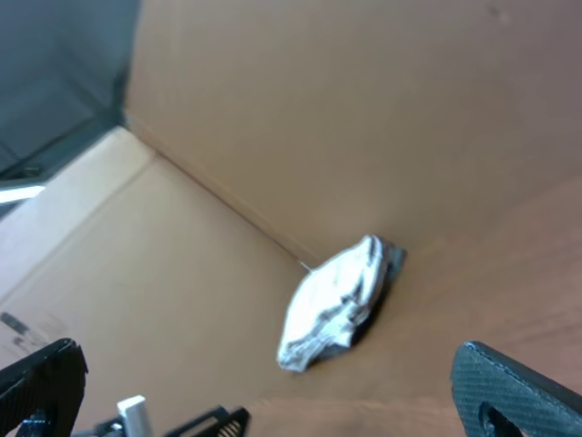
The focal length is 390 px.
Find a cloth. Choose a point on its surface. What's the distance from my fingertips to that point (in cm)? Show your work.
Where the fingertips would meet: pixel (267, 361), depth ~ 9.5 cm
Cloth: pixel (337, 295), depth ~ 78.5 cm
Forward = object depth - fingertip depth = 78.5 - 9.5 = 69.0 cm
Right of the fingertips ~ 13.9 cm
Down from the fingertips ~ 12.2 cm
Total distance = sqrt(forward**2 + right**2 + down**2) = sqrt(69.0**2 + 13.9**2 + 12.2**2) = 71.4 cm
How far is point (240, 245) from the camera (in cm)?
117.9
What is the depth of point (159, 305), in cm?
106.8
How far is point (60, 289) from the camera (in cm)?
104.2
